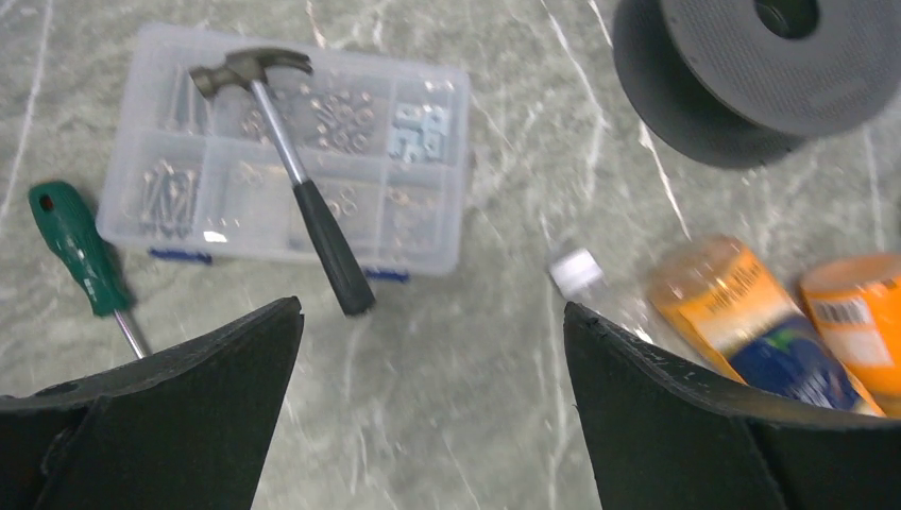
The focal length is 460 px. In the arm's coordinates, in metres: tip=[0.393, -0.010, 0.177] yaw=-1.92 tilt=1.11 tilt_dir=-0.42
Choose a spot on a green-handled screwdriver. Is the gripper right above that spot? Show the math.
Green-handled screwdriver: at (64, 217)
Going straight down, the gripper lands at: (405, 335)
Offset right in the picture ≈ -0.198 m
Offset up in the picture ≈ 0.061 m
Picture right, in the arm's axes = (cos(yaw), sin(yaw)) = (cos(-1.92), sin(-1.92)) = (-0.342, -0.940)
Picture up, in the arm's axes = (-sin(yaw), cos(yaw)) = (0.940, -0.342)
Move = offset right · picture right + offset up · picture up = -0.198 · (-0.342, -0.940) + 0.061 · (0.940, -0.342) = (0.125, 0.165) m
Goal = tip + move = (0.393, -0.010) + (0.125, 0.165) = (0.518, 0.155) m
Length of the move = √(0.125² + 0.165²) = 0.207 m
Lined up (within 0.02 m)? 0.207 ≥ 0.02, so no
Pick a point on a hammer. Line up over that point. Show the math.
Hammer: at (242, 71)
Going straight down, the gripper lands at: (405, 335)
Offset right in the picture ≈ -0.100 m
Offset up in the picture ≈ 0.142 m
Picture right, in the arm's axes = (cos(yaw), sin(yaw)) = (cos(-1.92), sin(-1.92)) = (-0.342, -0.940)
Picture up, in the arm's axes = (-sin(yaw), cos(yaw)) = (0.940, -0.342)
Move = offset right · picture right + offset up · picture up = -0.100 · (-0.342, -0.940) + 0.142 · (0.940, -0.342) = (0.168, 0.045) m
Goal = tip + move = (0.393, -0.010) + (0.168, 0.045) = (0.561, 0.035) m
Length of the move = √(0.168² + 0.045²) = 0.174 m
Lined up to begin with (within 0.02 m)? 0.174 ≥ 0.02, so no
